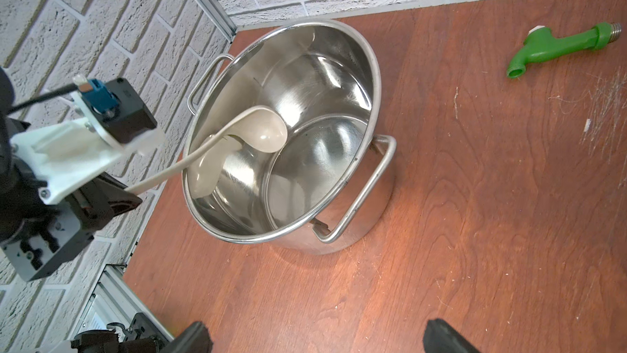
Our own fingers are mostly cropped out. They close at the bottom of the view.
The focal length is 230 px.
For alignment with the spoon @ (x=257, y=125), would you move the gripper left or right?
Left.

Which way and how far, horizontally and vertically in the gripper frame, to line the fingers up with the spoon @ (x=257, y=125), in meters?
Left by 0.095 meters, then up by 0.030 meters.

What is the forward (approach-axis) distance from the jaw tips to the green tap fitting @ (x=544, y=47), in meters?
0.298 meters.

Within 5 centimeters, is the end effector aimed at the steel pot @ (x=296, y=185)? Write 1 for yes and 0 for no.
0

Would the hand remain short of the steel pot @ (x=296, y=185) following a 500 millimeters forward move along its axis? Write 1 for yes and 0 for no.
0

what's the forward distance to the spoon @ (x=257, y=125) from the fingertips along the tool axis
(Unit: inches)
11.6 inches.

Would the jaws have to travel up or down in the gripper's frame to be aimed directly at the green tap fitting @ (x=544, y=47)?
Up.

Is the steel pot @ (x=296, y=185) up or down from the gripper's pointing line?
Down.

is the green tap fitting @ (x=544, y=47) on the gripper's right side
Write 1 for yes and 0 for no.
1

